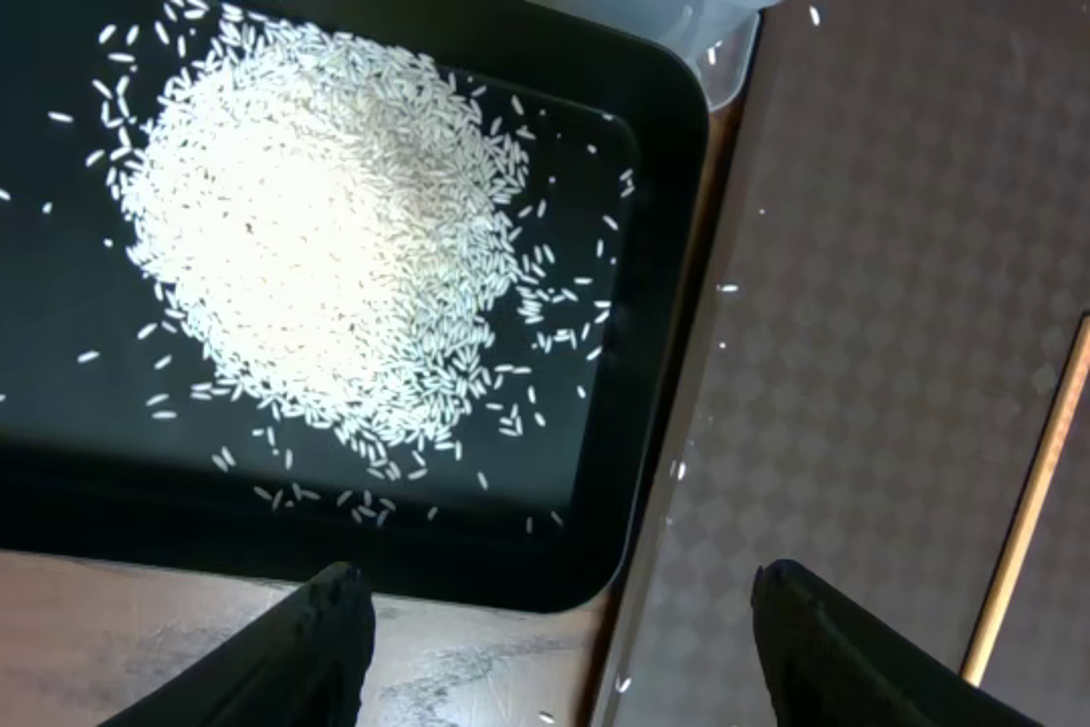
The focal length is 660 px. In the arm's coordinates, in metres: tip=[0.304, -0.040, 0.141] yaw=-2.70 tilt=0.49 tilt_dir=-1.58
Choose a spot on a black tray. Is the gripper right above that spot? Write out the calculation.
Black tray: pixel (53, 473)
Going straight down, the gripper lands at: (462, 448)
Error right in the image ≈ -0.135 m
Error up in the image ≈ -0.005 m
Image right, in the arm's axes = (cos(yaw), sin(yaw)) = (cos(-2.70), sin(-2.70)) = (-0.904, -0.427)
Image up, in the arm's axes = (-sin(yaw), cos(yaw)) = (0.427, -0.904)
Move = error right × image right + error up × image up = -0.135 × (-0.904, -0.427) + (-0.005) × (0.427, -0.904) = (0.120, 0.062) m
Goal = tip + move = (0.304, -0.040) + (0.120, 0.062) = (0.424, 0.022) m
Length of the move = √(0.120² + 0.062²) = 0.135 m
Lined up (within 0.02 m)? 0.135 ≥ 0.02, so no
